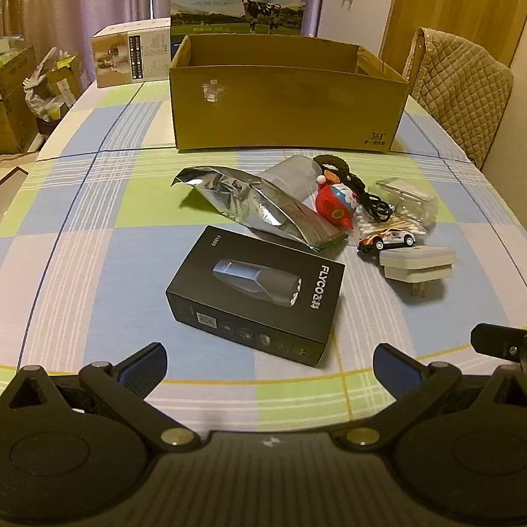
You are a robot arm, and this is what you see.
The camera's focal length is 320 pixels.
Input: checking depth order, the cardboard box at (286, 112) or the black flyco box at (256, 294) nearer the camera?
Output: The black flyco box
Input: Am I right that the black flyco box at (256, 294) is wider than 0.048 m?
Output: Yes
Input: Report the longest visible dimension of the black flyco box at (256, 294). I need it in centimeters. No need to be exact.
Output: 12 cm
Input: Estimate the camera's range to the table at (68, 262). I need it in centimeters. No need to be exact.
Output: 29 cm
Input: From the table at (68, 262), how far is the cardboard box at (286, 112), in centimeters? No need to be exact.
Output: 33 cm
